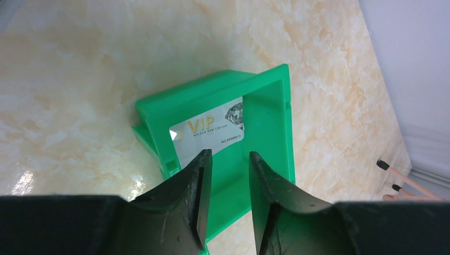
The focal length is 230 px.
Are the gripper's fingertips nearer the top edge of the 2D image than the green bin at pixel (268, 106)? no
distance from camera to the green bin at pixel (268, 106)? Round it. roughly 8 inches
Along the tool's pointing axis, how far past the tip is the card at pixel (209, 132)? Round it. roughly 2 inches
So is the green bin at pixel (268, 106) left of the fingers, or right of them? right
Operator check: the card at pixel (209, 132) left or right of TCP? left
